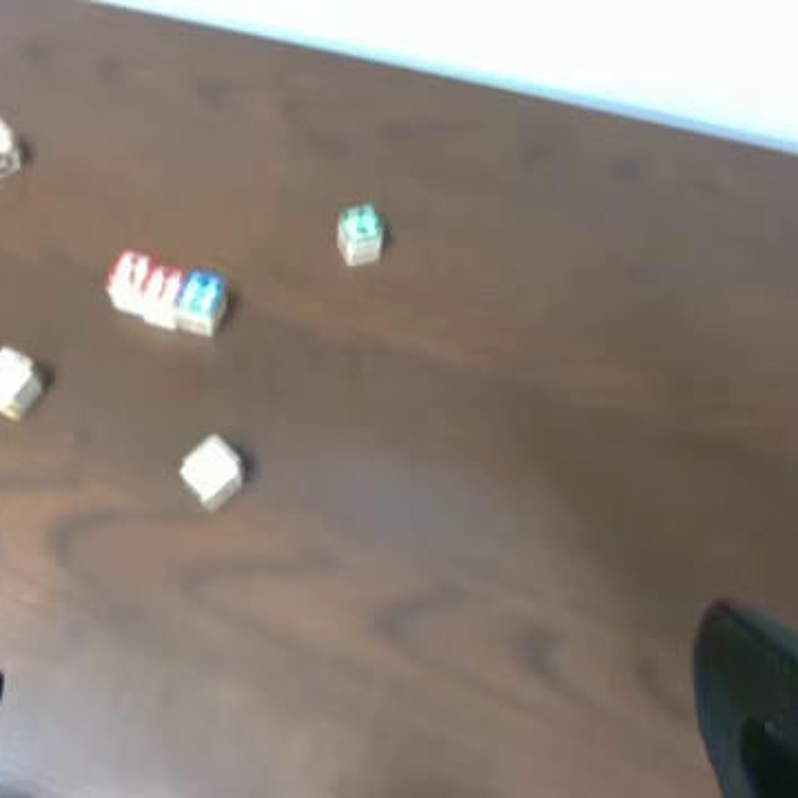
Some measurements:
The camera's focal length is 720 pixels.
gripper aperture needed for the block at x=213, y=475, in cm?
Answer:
4.0 cm, roughly.
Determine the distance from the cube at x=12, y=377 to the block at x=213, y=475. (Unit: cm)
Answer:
I get 17.3 cm.
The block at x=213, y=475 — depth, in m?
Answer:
It's 0.501 m away.
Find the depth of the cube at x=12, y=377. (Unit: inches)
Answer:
It's 21.0 in away.
